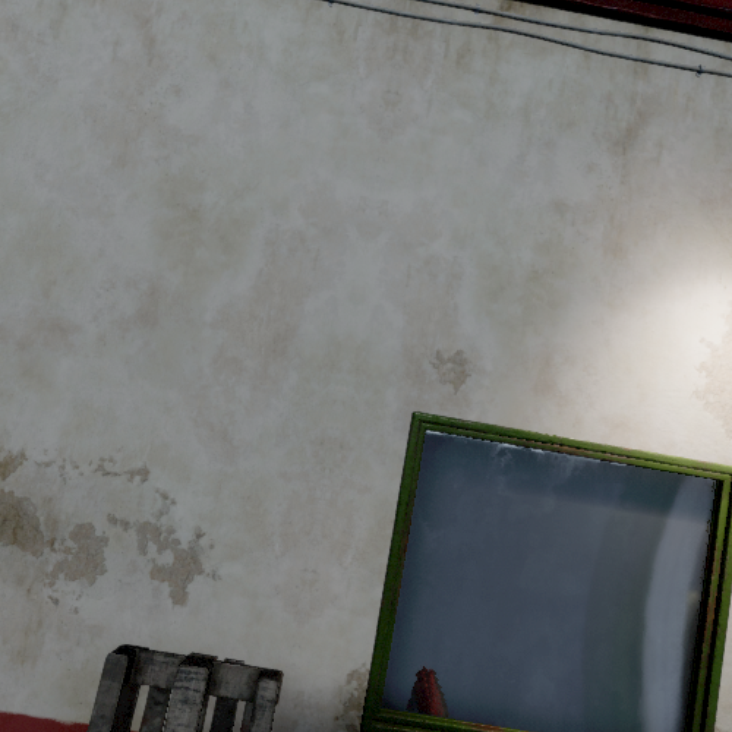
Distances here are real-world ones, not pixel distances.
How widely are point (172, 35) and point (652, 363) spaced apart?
3026 millimetres

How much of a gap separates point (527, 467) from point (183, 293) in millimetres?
1984

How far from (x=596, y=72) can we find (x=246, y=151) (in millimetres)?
1910

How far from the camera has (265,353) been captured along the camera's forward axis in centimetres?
236

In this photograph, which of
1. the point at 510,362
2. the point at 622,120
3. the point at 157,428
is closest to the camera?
the point at 157,428

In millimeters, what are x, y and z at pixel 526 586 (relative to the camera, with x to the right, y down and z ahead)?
(821, 1140, 2383)

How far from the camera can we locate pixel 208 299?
2.37m

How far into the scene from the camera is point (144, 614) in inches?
86.1

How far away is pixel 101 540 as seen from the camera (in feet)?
7.25

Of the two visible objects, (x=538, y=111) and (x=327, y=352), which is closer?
(x=327, y=352)

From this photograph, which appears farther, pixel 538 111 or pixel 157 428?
pixel 538 111

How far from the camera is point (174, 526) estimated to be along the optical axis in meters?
2.24

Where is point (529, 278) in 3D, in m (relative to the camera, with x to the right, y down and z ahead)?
(0.84, -0.44, 2.50)

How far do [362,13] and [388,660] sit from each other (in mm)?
3367

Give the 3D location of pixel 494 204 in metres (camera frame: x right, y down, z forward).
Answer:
(0.66, -0.84, 2.53)

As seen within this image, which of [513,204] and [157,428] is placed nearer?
[157,428]

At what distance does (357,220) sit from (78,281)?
1453 millimetres

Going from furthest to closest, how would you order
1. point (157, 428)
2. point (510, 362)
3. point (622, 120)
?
point (622, 120) → point (510, 362) → point (157, 428)

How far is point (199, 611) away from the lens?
221 centimetres

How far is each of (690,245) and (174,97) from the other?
2804mm

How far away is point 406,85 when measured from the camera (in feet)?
8.42

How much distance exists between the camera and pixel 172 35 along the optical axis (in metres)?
2.51

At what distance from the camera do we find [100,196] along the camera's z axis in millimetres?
2391
